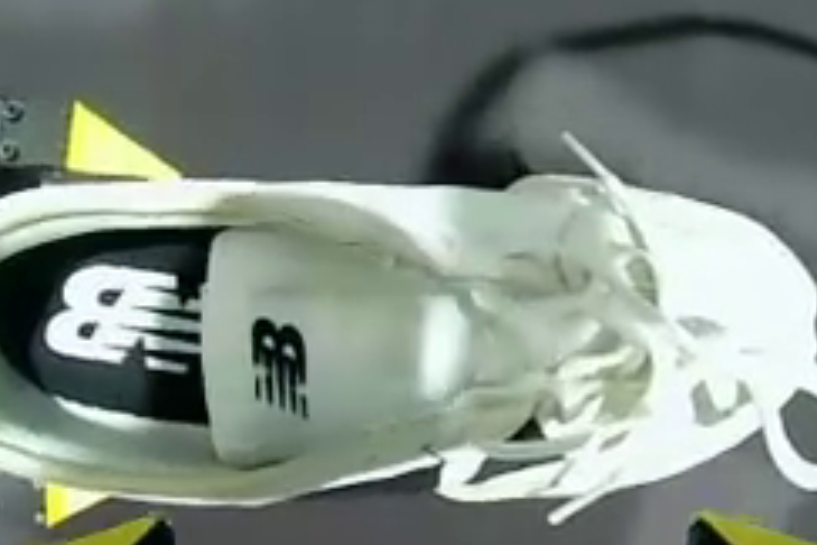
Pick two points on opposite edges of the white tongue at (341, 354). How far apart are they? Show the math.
Actual span ≈ 4.8 cm
Edges: (341, 243), (341, 442)
Span in pixels = 442 − 243 = 199 px
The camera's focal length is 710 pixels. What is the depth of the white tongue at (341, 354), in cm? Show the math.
Depth = focal length × actual span ÷ span in pixels = 710 × 4.8 ÷ 199 = 17.1 cm
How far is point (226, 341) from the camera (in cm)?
16.5
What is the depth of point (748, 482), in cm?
28.7
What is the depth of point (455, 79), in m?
0.26
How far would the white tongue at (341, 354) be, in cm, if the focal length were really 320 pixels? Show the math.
Depth = focal length × actual span ÷ span in pixels = 320 × 4.8 ÷ 199 = 7.7 cm
